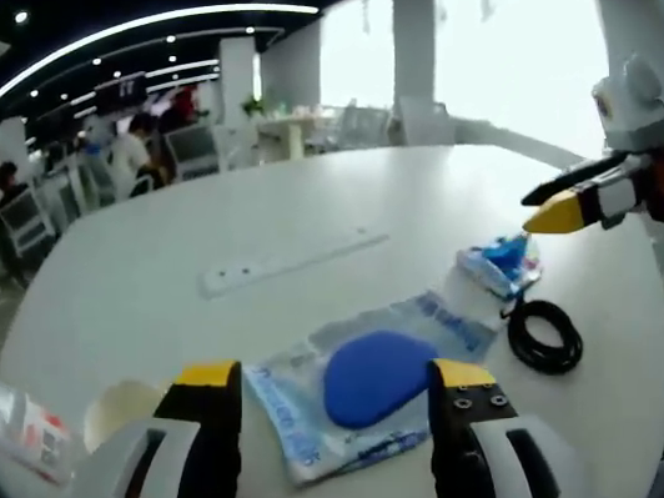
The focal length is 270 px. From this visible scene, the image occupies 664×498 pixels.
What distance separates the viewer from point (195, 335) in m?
0.25

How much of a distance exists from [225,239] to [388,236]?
27.1 cm

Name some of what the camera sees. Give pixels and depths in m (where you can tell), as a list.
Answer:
- long strip (291, 262): 0.363 m
- coiled cable (544, 335)
- flat packet (297, 408): 0.174 m
- small pouch (499, 265): 0.308 m
- worktop (297, 209): 0.520 m

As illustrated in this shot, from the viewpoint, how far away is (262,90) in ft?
18.24

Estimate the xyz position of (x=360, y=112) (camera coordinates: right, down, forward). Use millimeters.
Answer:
(276, -1343, 2365)

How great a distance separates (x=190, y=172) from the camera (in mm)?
1901

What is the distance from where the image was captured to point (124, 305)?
276 mm

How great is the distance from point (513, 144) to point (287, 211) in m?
2.13

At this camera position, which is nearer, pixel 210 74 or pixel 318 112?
pixel 318 112

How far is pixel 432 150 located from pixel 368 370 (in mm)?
1166

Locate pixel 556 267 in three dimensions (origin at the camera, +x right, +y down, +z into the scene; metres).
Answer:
(0.385, 0.031, 0.333)

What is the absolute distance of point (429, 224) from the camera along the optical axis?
0.46 m

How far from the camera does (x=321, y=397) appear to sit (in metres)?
0.18

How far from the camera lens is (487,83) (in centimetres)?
171.1

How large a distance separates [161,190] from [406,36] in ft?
9.81

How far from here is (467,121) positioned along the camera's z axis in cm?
201.2

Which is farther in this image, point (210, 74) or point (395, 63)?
point (210, 74)

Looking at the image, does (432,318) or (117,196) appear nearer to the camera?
(432,318)
